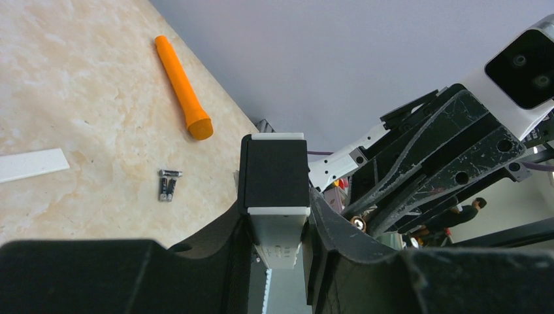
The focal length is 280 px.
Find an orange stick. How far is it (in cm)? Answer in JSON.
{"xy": [183, 86], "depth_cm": 56.4}
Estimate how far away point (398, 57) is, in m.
0.719
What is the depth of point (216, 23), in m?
0.707
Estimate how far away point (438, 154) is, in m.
0.185
